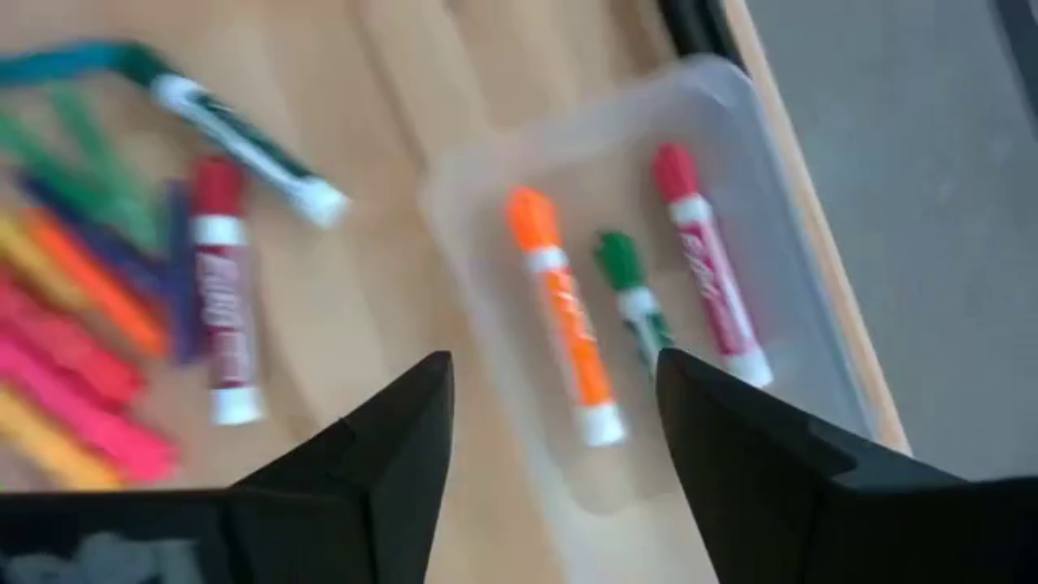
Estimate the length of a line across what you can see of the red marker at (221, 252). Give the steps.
Physical size ≈ 12.0 cm
Edges: (214, 158), (236, 424)
Size in the image = √((236 - 214)² + (424 - 158)²) = 267 px
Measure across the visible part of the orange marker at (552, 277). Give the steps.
Physical size ≈ 12.4 cm
Edges: (522, 186), (607, 443)
Size in the image = √((607 - 522)² + (443 - 186)²) = 271 px
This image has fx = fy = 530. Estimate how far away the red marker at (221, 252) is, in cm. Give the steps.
Depth = focal length · physical size / size in the image = 530 · 12.0 / 267 = 23.8 cm
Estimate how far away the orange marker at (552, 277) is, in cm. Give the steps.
Depth = focal length · physical size / size in the image = 530 · 12.4 / 271 = 24.3 cm
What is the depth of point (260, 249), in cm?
24.7
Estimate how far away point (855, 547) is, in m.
0.056
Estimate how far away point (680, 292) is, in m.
0.252
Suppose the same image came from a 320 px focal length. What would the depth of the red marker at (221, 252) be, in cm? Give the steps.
Depth = focal length · physical size / size in the image = 320 · 12.0 / 267 = 14.4 cm
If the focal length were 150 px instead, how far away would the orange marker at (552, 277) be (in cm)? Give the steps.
Depth = focal length · physical size / size in the image = 150 · 12.4 / 271 = 6.9 cm
